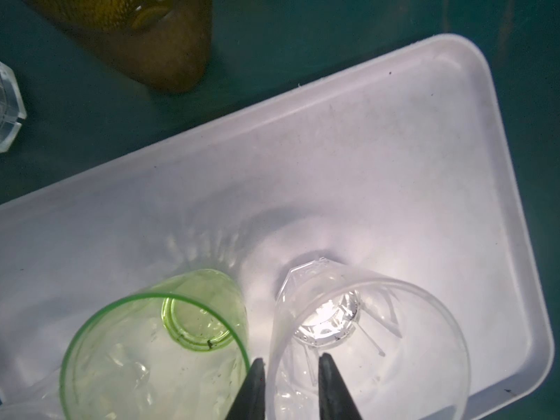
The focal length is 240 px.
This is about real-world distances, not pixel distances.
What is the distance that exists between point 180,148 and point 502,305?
0.896ft

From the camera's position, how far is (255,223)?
0.168 metres

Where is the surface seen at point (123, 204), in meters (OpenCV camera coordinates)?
(-0.104, -0.003, 0.163)

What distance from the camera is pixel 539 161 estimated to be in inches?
6.99

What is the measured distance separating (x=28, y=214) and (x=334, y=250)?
0.671 ft

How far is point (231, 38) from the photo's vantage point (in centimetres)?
16.4

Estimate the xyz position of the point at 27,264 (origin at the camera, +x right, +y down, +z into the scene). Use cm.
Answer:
(-16.5, 3.4, 16.2)

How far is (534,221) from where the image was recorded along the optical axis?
0.179m

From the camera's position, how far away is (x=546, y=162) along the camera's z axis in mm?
178

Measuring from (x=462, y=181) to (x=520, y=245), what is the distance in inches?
2.74

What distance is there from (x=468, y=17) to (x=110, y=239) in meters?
0.293

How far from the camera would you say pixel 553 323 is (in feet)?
0.601

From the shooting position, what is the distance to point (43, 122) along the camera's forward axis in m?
0.162

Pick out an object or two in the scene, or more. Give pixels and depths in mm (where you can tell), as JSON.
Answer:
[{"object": "green glass", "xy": [134, 349]}, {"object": "tray", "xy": [396, 163], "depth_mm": 171}, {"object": "clear faceted glass", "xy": [367, 327]}]

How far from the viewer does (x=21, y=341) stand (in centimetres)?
16.3
